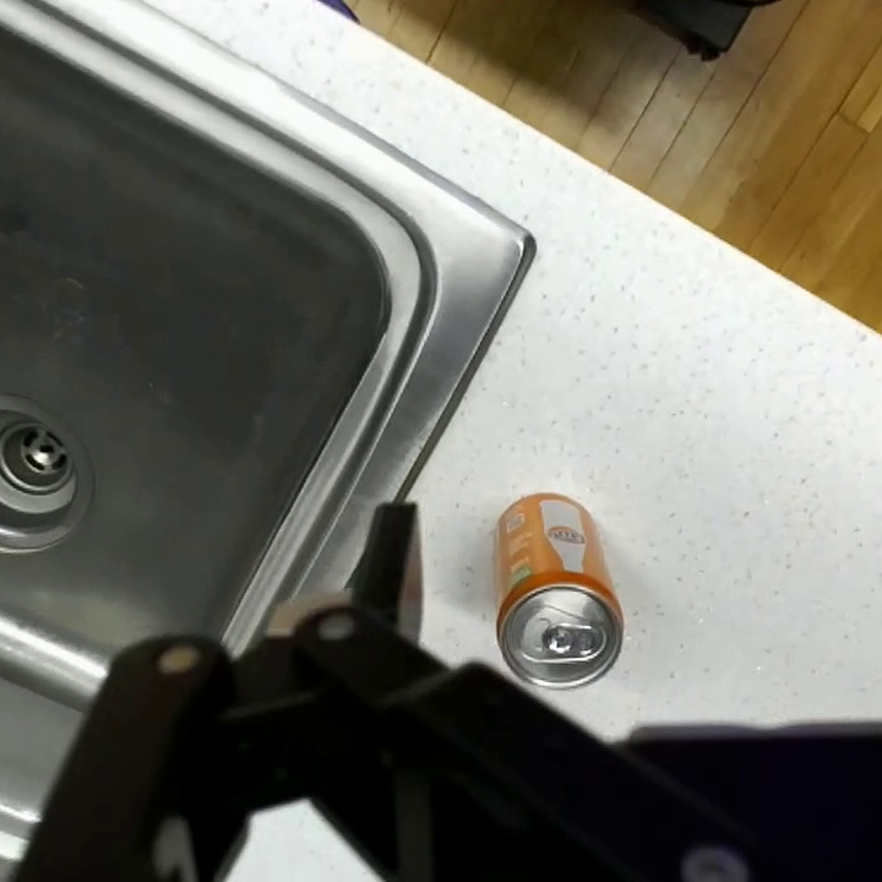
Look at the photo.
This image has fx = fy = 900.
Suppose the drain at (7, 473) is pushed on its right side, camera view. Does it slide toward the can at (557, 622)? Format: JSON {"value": "no"}
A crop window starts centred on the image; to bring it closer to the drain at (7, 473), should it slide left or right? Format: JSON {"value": "left"}
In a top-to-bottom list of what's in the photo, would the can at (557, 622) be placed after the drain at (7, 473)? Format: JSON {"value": "yes"}
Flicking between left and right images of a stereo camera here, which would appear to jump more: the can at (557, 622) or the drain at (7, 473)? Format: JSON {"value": "the can"}
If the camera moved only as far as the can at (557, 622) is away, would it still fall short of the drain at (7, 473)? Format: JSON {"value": "yes"}
